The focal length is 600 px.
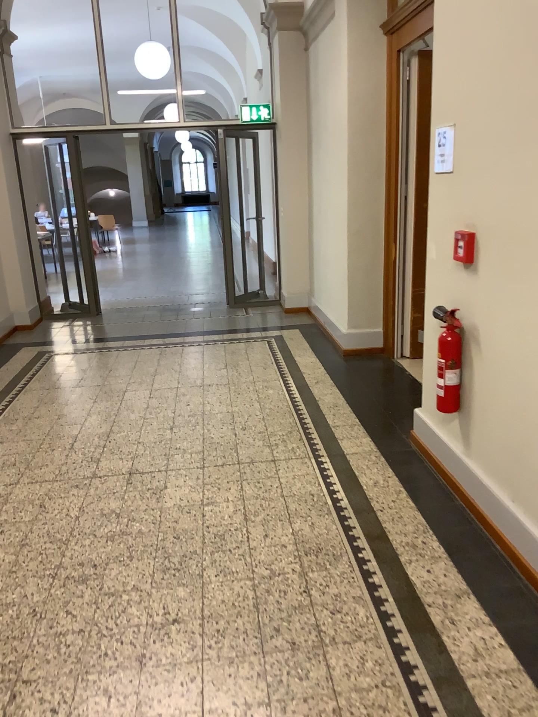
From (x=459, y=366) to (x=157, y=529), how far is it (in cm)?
160

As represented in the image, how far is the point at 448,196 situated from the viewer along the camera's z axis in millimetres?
2836

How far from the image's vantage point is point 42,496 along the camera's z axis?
3.08 meters

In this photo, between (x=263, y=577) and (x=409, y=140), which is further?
(x=409, y=140)

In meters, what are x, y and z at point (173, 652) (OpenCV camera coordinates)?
(-0.32, 1.02, 2.01)

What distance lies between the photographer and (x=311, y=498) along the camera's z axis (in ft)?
9.68

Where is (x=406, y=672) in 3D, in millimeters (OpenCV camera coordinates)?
(437, 1016, 1881)

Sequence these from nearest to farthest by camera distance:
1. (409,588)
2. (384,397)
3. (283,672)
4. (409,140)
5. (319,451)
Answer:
(283,672)
(409,588)
(319,451)
(384,397)
(409,140)

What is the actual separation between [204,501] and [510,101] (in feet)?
7.24

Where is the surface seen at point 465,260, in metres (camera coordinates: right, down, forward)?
(0.89, -0.41, 2.69)

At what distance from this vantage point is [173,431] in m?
3.83

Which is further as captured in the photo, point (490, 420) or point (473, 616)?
point (490, 420)

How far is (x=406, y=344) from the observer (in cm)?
474

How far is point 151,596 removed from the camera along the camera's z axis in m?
2.29

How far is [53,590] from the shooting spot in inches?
92.6

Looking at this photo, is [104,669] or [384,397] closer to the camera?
[104,669]

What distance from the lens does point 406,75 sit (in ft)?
15.1

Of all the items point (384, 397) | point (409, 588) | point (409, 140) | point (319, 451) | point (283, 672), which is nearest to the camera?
point (283, 672)

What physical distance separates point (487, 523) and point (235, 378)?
2548 mm

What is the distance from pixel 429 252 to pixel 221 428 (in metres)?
1.70

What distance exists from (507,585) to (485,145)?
175 cm

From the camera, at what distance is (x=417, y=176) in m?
4.55

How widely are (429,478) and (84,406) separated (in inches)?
98.4
